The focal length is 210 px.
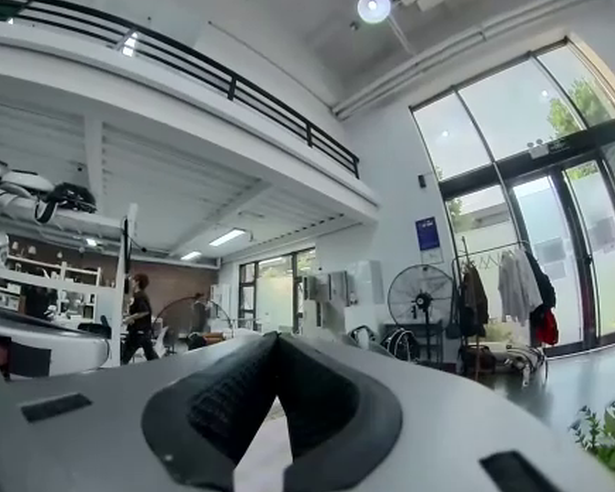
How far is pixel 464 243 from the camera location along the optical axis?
2.77 m

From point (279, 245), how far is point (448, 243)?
11.914ft

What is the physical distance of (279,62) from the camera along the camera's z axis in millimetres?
2995

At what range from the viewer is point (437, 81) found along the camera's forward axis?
10.138 feet

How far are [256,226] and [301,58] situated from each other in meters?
3.61

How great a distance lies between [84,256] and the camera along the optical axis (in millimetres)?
4097

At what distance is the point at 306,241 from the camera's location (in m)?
4.75

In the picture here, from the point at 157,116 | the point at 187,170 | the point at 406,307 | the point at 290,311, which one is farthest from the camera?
the point at 290,311

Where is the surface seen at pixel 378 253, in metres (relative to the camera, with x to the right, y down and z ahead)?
(1.175, 0.133, 3.532)

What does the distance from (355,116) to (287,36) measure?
2.18m

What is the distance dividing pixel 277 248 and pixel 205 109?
156.91 inches

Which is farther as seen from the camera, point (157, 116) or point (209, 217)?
point (209, 217)

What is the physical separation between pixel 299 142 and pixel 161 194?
224.0 centimetres

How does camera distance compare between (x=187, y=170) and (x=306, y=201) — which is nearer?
(x=187, y=170)

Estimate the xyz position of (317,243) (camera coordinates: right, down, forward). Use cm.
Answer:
(20.6, -4.3, 442.2)

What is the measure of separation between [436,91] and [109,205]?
6.36 m

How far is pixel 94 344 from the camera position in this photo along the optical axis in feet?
3.30

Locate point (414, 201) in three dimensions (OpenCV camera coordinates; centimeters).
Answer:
(173.5, -69.6, 327.3)

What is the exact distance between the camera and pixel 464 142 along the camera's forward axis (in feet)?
9.65

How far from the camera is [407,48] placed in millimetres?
2877

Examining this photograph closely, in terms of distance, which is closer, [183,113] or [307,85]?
[183,113]

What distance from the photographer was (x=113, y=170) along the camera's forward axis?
203.0cm

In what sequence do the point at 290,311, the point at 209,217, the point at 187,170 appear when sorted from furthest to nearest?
the point at 290,311, the point at 209,217, the point at 187,170
